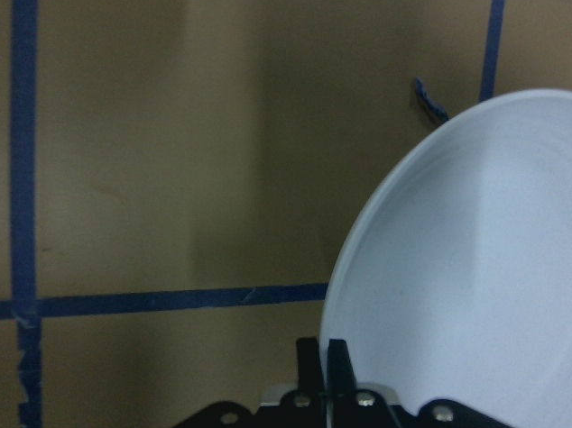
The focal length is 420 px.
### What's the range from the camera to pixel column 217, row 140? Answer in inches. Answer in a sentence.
The distance from the camera to pixel column 217, row 140 comes out to 8.3 inches.

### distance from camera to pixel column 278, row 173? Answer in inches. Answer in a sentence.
From where the picture was taken, pixel column 278, row 173 is about 8.8 inches away.

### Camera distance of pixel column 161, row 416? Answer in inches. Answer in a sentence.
The camera is separated from pixel column 161, row 416 by 8.7 inches.

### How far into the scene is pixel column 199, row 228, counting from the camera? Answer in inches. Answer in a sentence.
From the lens, pixel column 199, row 228 is about 8.4 inches away.

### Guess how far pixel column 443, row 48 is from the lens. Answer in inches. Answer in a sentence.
Looking through the camera, pixel column 443, row 48 is about 9.5 inches away.

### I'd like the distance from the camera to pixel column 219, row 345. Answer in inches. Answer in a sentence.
The distance between the lens and pixel column 219, row 345 is 8.9 inches.

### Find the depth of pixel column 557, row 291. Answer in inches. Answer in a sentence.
Pixel column 557, row 291 sits 8.5 inches from the camera.

